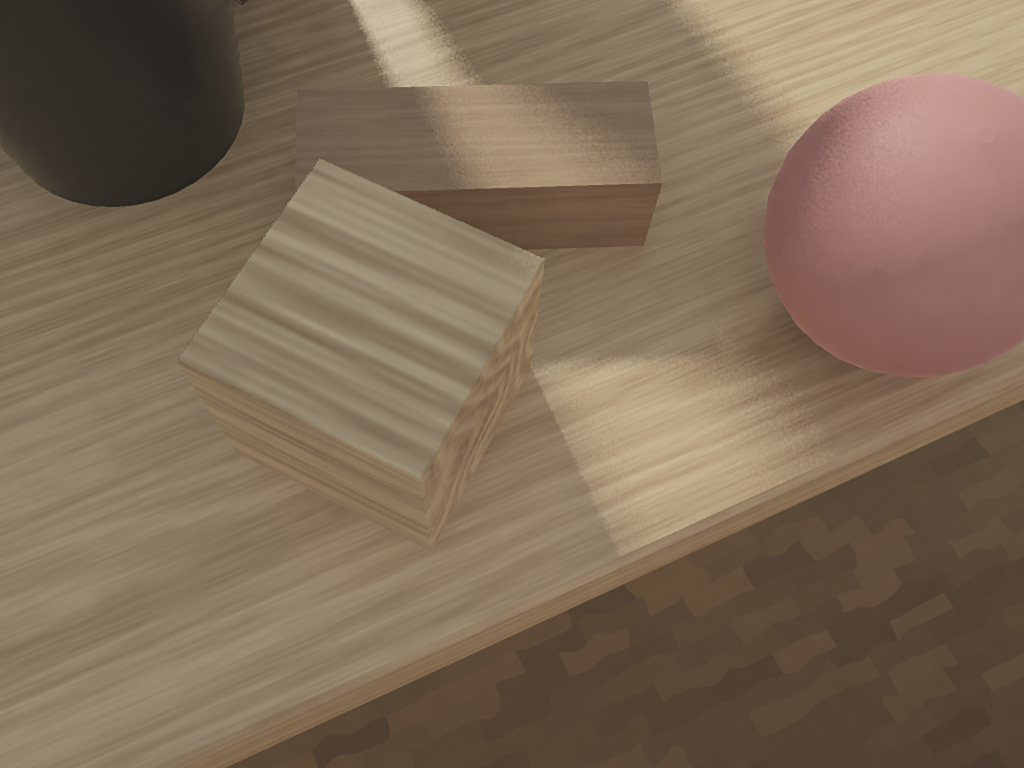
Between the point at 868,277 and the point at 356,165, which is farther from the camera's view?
the point at 356,165

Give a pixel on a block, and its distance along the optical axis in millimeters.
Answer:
(499, 155), 236 millimeters

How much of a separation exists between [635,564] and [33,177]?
179 mm

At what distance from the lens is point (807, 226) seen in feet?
0.686

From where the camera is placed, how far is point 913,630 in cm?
108.2

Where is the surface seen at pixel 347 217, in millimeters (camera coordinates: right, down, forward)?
(-33, -33, 200)

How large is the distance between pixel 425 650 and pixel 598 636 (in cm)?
88.3

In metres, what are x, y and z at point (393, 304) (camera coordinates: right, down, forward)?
(-0.023, -0.015, 0.192)

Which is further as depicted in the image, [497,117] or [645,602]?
[645,602]

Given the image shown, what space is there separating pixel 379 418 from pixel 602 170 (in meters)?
0.089

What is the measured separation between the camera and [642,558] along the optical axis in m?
0.229

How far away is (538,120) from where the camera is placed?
0.788 feet

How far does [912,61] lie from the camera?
288 mm

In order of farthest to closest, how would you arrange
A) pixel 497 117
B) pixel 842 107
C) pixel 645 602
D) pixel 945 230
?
pixel 645 602
pixel 497 117
pixel 842 107
pixel 945 230

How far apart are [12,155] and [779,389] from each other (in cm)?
19.6

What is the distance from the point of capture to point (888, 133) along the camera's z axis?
20.0 cm

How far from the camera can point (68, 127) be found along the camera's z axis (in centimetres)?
22.2

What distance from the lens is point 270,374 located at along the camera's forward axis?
0.608 feet
